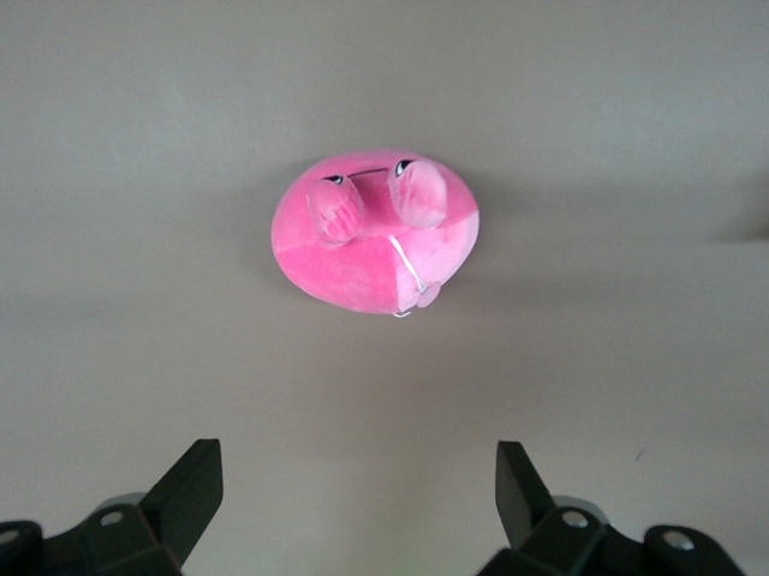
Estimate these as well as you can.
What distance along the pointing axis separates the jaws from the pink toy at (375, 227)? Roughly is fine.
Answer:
21 centimetres
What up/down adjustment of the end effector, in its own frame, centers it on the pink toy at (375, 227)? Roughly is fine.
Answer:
up: 10 centimetres
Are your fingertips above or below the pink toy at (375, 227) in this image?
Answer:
below
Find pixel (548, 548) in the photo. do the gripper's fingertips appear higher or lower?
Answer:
higher
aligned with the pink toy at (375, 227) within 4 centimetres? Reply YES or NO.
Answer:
NO
